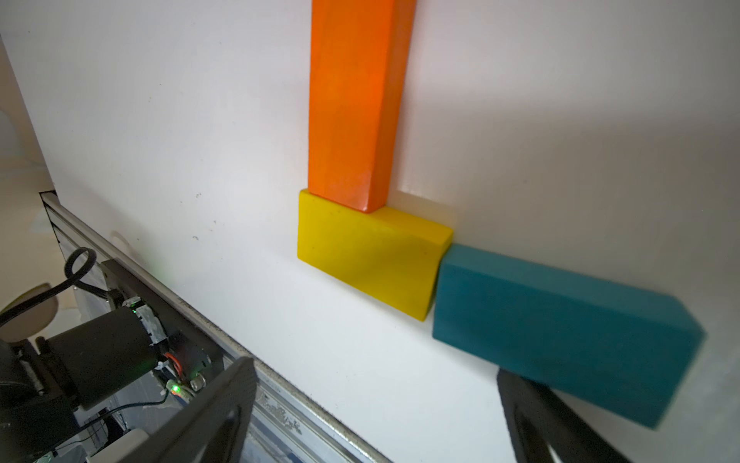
To grasp the teal block at (597, 338), the jaws have to slide right.
Your fingertips get to the wide yellow block at (381, 249) if you move the hand 0.3 cm right, 4.1 cm up and 1.7 cm forward.
The Euclidean distance from the gripper fingertips to the orange block at (360, 31) is 10.6 cm.
The vertical component of the teal block at (597, 338)'s offset from the gripper axis, in the wrist image, is 3.4 cm up.
